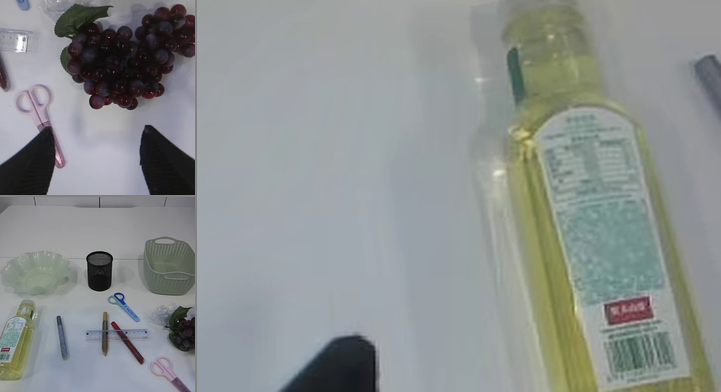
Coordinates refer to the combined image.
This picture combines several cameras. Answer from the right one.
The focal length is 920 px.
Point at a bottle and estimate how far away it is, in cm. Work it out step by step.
Pixel: (586, 235)
Edges: (517, 223), (658, 186)
Size in the image = √((658 − 517)² + (223 − 186)²) = 146 px
Actual size ≈ 6.1 cm
Depth = focal length × actual size ÷ size in the image = 920 × 6.1 ÷ 146 = 38.4 cm
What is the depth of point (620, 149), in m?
0.387
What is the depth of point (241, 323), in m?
0.398
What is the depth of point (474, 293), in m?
0.416
